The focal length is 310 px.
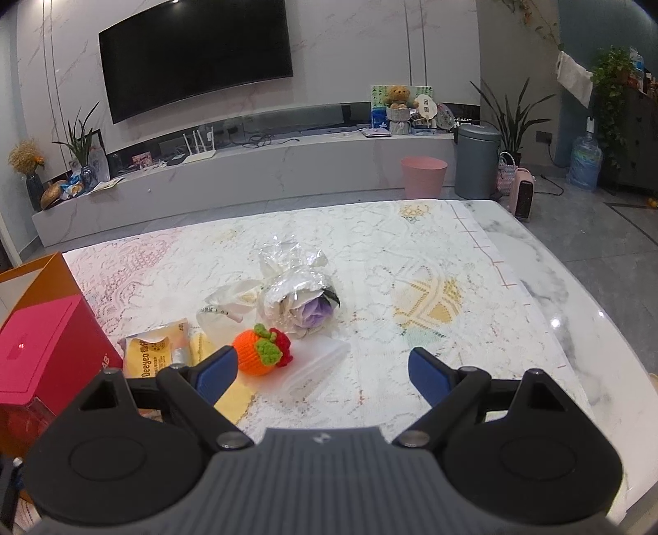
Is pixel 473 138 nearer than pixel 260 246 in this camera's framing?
No

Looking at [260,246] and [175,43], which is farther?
[175,43]

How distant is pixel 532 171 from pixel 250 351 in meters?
2.423

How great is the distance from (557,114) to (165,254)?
258.2 centimetres

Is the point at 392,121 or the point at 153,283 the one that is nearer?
the point at 153,283

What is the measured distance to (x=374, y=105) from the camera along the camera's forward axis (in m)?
1.606

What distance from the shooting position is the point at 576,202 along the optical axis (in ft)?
4.908

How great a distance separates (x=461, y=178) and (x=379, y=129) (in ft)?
1.793

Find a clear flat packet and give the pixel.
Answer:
[316,364]

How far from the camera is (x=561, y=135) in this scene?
1.678 metres

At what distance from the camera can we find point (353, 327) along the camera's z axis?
0.316 meters

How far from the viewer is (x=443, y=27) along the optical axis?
130.1cm

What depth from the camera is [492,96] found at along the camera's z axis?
1.531 metres

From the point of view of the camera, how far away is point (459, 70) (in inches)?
57.82

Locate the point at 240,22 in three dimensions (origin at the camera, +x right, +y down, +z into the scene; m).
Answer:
(-0.461, -1.384, 1.196)

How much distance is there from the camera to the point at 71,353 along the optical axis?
172 millimetres

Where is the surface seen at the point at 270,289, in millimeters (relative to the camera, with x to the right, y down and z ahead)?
(-55, 11, 307)

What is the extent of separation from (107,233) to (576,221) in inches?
114.81
